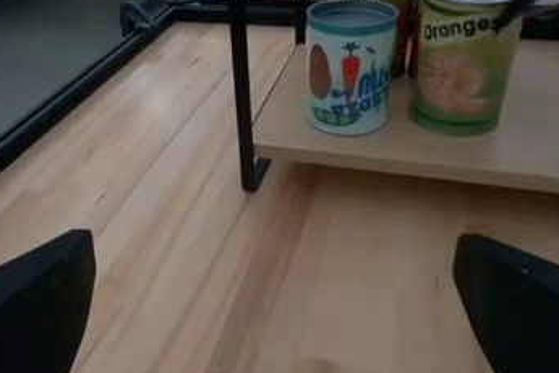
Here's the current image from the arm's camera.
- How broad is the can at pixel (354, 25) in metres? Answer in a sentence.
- In reality, the can at pixel (354, 25) is 0.058 metres wide.
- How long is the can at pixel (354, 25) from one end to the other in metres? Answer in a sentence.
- Tip to tip, the can at pixel (354, 25) measures about 0.098 metres.
